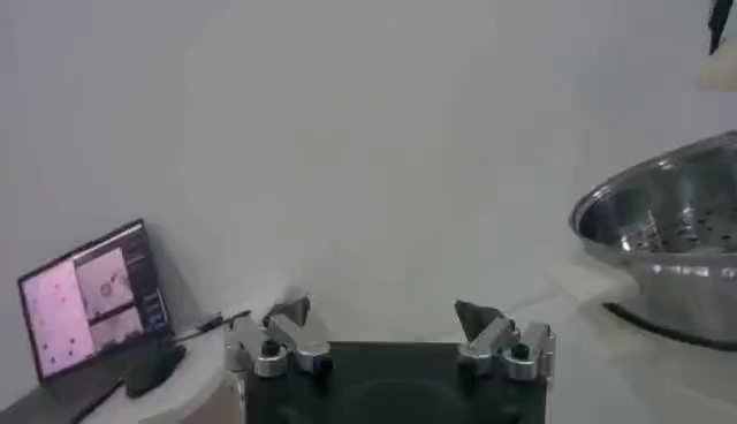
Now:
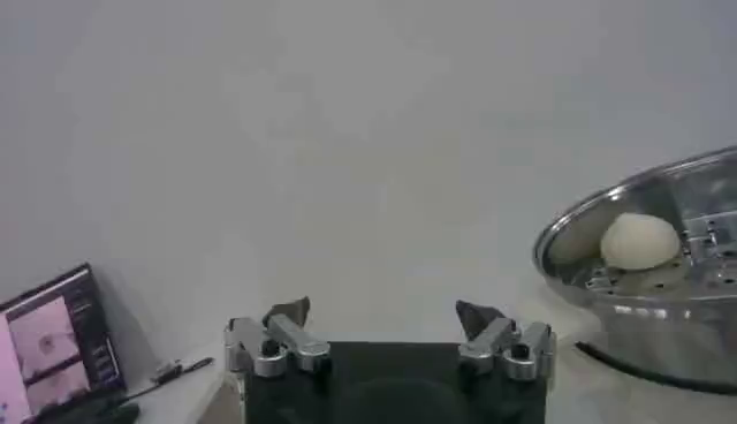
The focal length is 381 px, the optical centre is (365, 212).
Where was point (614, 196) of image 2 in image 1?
[665, 165]
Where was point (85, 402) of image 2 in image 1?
[138, 343]
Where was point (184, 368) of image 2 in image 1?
[225, 319]
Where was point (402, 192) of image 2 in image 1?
[439, 160]
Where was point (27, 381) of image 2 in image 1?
[90, 321]
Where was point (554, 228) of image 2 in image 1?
[595, 196]
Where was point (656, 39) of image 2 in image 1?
out of view
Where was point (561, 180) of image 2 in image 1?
[606, 152]
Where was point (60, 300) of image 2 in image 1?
[118, 251]
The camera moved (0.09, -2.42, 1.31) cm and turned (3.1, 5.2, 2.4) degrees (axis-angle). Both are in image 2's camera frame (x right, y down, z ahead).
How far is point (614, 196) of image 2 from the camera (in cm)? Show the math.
Same point in image 1: (665, 165)
Lens distortion: small
With the camera's turn undone = (665, 165) rotated by (-3.1, -5.2, -2.4) degrees = (609, 177)
Shift in y = 177 - 196 = -19 px
Pixels from centre = 177 - 212 = -35 px
Depth = (focal length × move down - pixels from centre × move ahead) / shift = (381 × (-2.42) - (-35) × 1.31) / (-19) = (-922.02 - (-45.85)) / (-19) = -876.17 / (-19) = 46.1 cm
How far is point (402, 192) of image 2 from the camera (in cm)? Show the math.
Same point in image 1: (439, 160)
Lens distortion: small
With the camera's turn undone = (439, 160) rotated by (-3.1, -5.2, -2.4) degrees = (402, 179)
Shift in y = 179 - 192 = -13 px
Pixels from centre = 179 - 212 = -33 px
Depth = (focal length × move down - pixels from centre × move ahead) / shift = (381 × (-2.42) - (-33) × 1.31) / (-13) = (-922.02 - (-43.23)) / (-13) = -878.79 / (-13) = 67.6 cm
